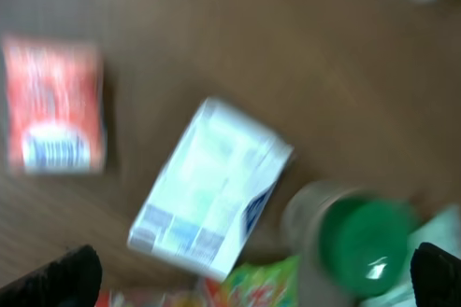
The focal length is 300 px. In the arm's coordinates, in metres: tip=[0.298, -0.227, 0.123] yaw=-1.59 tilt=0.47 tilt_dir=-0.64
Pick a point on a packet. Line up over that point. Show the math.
Packet: at (56, 142)
Where the gripper would land: (208, 193)
Offset right in the picture: about -0.087 m
Offset up in the picture: about 0.033 m
Picture right, in the arm's axes = (cos(yaw), sin(yaw)) = (cos(-1.59), sin(-1.59)) = (-0.019, -1.000)
Picture up, in the arm's axes = (-sin(yaw), cos(yaw)) = (1.000, -0.019)
Move = offset right * picture right + offset up * picture up = -0.087 * (-0.019, -1.000) + 0.033 * (1.000, -0.019) = (0.035, 0.086) m
Goal = tip + move = (0.298, -0.227) + (0.035, 0.086) = (0.333, -0.141) m
Distance to move = sqrt(0.035^2 + 0.086^2) = 0.093 m
Lined up before moving (within 0.02 m)? 0.093 >= 0.02, so no
